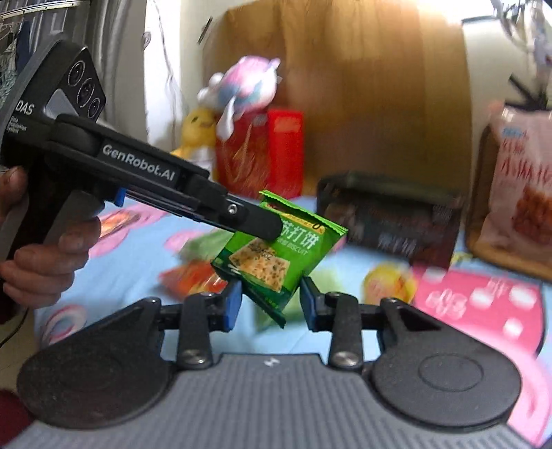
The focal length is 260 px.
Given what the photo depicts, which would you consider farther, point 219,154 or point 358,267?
point 219,154

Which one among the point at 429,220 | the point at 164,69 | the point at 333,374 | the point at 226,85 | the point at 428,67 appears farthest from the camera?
the point at 164,69

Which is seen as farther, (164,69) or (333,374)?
(164,69)

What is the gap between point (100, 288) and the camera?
258 mm

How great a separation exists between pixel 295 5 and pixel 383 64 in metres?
0.279

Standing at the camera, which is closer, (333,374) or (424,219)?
(333,374)

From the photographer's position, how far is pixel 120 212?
513 millimetres

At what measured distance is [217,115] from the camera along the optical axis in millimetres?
620

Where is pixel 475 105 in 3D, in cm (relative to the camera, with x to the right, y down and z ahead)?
(35.9, -20.5, 30.8)

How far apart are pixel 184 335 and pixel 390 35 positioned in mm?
558

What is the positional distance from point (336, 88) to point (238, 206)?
0.478 m

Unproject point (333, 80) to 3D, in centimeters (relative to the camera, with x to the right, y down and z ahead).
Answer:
(13.5, -30.4, 48.0)

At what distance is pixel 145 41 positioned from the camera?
2.174 ft

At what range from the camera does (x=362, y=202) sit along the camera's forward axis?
317mm

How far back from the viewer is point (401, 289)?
0.632 feet

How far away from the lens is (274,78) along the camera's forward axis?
21.13 inches

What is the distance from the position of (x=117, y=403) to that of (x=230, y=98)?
1.850ft

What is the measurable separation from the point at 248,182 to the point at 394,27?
466 mm

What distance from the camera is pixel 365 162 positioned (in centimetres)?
50.1

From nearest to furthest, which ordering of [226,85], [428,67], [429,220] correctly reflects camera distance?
1. [429,220]
2. [428,67]
3. [226,85]

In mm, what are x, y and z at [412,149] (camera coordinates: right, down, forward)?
(270, -138, 424)

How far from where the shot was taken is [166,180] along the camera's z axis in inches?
4.21

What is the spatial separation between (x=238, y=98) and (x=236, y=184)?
0.202 metres
